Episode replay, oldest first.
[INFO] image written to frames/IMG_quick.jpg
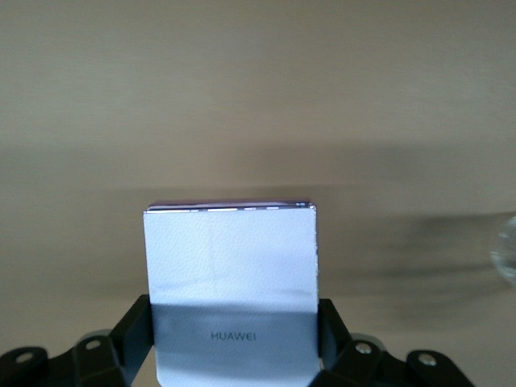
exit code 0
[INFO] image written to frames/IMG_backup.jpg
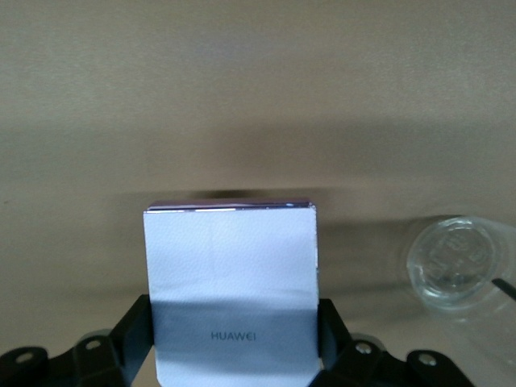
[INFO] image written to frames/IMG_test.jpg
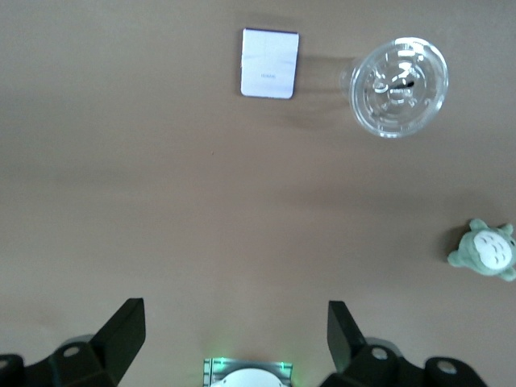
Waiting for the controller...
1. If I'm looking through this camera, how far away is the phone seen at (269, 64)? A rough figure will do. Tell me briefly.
Roughly 0.43 meters.
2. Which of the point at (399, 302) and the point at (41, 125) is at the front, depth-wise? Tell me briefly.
It's the point at (41, 125).
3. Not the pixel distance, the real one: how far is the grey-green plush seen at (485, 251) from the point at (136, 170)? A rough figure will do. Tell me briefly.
About 0.58 meters.
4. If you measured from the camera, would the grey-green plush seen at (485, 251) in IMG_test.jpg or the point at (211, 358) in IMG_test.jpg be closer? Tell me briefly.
Closer: the grey-green plush seen at (485, 251) in IMG_test.jpg
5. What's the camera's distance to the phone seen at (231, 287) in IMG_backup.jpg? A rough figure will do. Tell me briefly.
Roughly 0.13 meters.
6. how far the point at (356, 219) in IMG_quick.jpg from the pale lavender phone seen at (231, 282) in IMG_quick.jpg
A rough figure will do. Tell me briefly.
Close to 0.14 meters.
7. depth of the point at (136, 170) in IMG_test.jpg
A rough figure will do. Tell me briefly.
The depth is 0.50 meters.
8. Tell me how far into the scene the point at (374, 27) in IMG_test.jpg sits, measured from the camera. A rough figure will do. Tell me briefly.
0.42 meters, roughly.
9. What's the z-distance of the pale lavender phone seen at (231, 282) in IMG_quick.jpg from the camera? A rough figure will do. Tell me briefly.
It's about 0.13 meters away.
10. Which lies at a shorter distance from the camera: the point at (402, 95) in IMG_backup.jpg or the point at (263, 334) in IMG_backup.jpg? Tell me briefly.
The point at (263, 334) in IMG_backup.jpg.
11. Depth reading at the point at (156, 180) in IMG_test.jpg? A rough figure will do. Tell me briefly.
0.51 meters, roughly.
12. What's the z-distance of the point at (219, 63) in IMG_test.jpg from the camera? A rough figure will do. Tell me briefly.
About 0.44 meters from the camera.
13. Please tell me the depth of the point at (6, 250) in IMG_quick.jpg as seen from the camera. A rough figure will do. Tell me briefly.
Close to 0.25 meters.
